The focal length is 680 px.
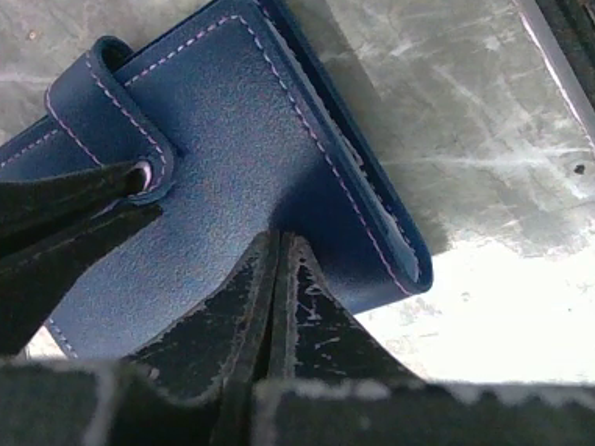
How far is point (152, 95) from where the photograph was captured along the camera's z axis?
0.145 meters

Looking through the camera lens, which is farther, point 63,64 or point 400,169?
point 63,64

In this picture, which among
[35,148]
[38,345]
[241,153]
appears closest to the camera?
[241,153]

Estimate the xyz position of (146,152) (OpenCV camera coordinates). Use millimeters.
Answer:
(-33, -16, 149)

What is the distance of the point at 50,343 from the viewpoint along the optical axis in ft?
0.750

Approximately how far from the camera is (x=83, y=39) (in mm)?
164

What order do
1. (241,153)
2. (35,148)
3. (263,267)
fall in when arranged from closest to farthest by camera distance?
(263,267)
(241,153)
(35,148)

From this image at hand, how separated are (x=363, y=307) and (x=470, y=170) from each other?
3.8 cm

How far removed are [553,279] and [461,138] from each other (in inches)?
1.46

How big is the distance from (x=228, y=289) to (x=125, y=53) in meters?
0.075

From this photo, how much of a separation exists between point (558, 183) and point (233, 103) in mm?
68

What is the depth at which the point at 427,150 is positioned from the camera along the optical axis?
0.142 meters

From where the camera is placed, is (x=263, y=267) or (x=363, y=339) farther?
(x=263, y=267)

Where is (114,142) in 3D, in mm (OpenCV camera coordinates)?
(-41, -18, 152)

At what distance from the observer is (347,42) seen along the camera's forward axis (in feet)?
0.451

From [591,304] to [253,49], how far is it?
8.9 centimetres

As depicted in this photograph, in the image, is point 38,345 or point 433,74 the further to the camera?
point 38,345

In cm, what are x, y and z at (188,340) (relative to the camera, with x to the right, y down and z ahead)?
(-1.4, 1.5, 8.7)

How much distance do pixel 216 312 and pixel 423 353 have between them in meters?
0.084

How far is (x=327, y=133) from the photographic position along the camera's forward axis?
0.136 meters

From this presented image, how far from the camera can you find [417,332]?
0.544 ft

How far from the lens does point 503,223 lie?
143 millimetres

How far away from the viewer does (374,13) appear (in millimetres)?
132
